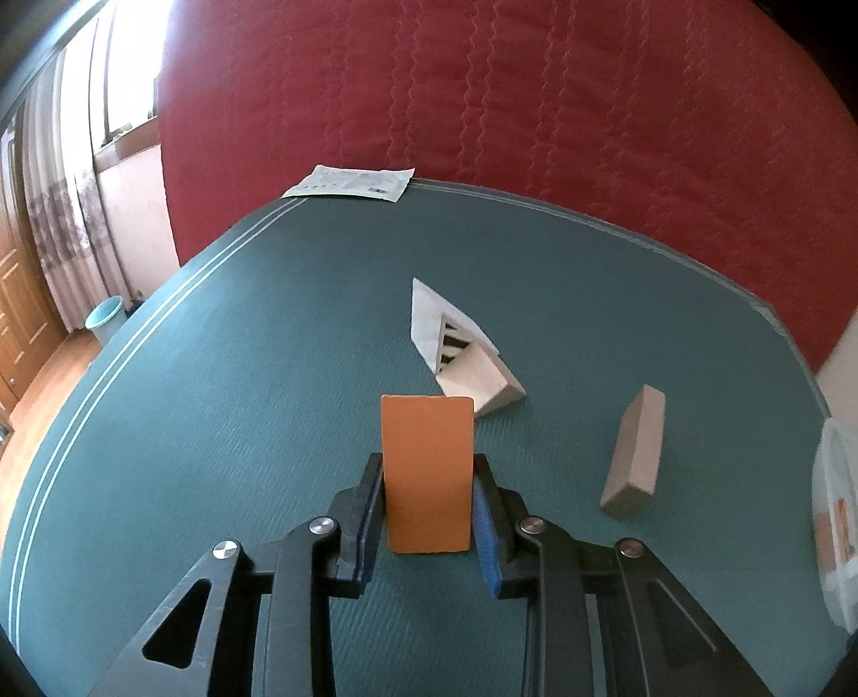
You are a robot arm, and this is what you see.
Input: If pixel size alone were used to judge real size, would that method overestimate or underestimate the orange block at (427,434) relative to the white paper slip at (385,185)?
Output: overestimate
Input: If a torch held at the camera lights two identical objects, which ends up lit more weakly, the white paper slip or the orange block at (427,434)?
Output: the white paper slip
